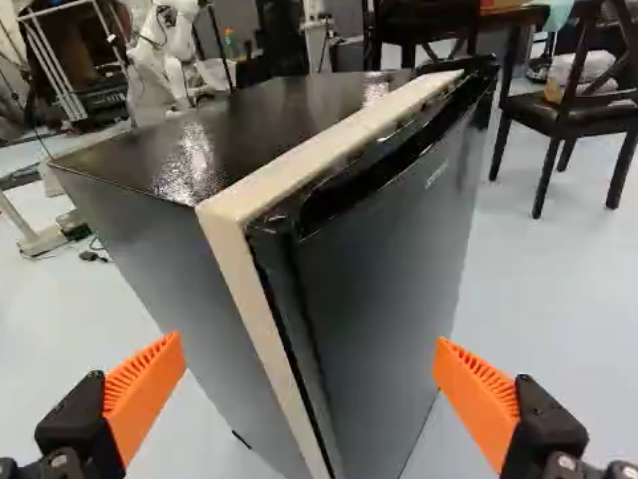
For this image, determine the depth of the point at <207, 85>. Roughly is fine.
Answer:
Its depth is about 2.39 meters.
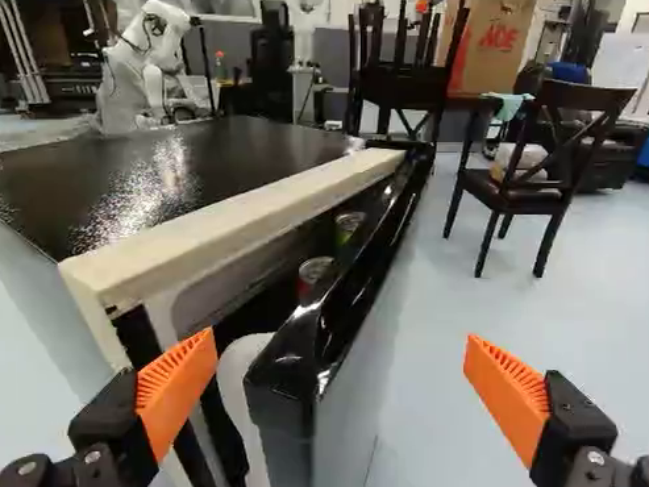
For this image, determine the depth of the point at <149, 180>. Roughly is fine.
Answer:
Its depth is about 0.33 meters.
